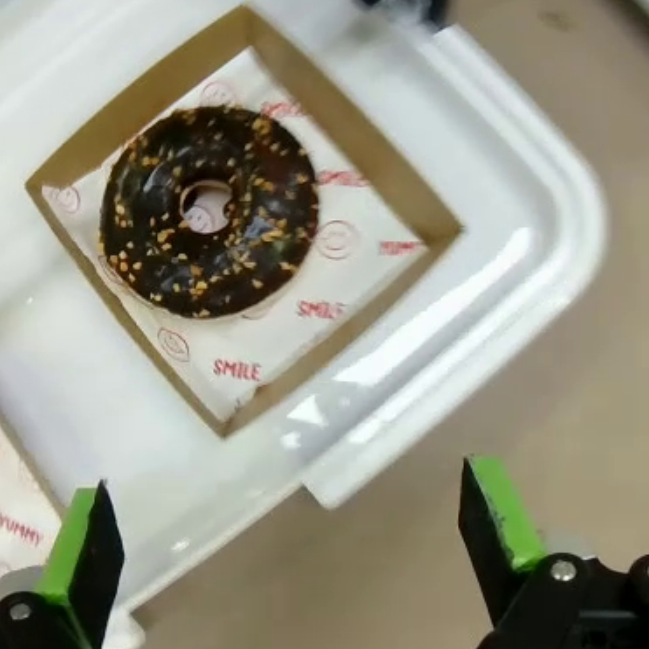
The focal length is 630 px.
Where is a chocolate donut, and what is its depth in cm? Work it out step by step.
Pixel: (196, 275)
Edges: (102, 212), (317, 212)
Size in the image = 317 - 102 = 215 px
True size ≈ 8.8 cm
Distance from the camera = focal length * true size / size in the image = 630 * 8.8 / 215 = 25.8 cm
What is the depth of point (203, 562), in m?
0.267
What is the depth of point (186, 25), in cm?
29.7
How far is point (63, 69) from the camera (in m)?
0.300
